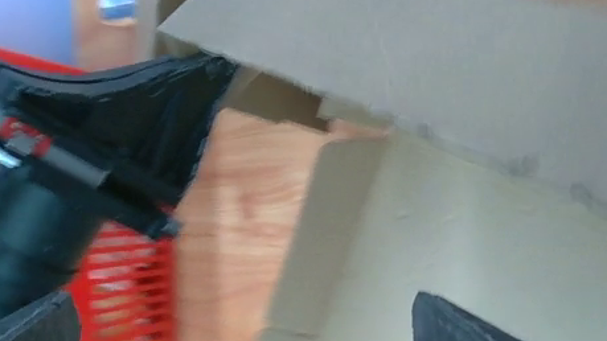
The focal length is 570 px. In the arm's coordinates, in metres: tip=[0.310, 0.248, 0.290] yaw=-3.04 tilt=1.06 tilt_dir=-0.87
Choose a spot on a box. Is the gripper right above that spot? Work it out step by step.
Box: pixel (591, 225)
Where the gripper would land: (566, 247)
Gap right in the picture ≈ 0.013 m
Gap up in the picture ≈ 0.014 m
Picture right, in the arm's axes = (cos(yaw), sin(yaw)) = (cos(-3.04), sin(-3.04)) = (-0.995, -0.101)
Picture up, in the arm's axes = (-sin(yaw), cos(yaw)) = (0.101, -0.995)
Move = gap right × picture right + gap up × picture up = 0.013 × (-0.995, -0.101) + 0.014 × (0.101, -0.995) = (-0.012, -0.015) m
New position = tip + move = (0.310, 0.248) + (-0.012, -0.015) = (0.298, 0.233) m
Distance to move = √((-0.012)² + (-0.015)²) = 0.019 m
Lined up (within 0.02 m)? 0.019 < 0.02, so yes
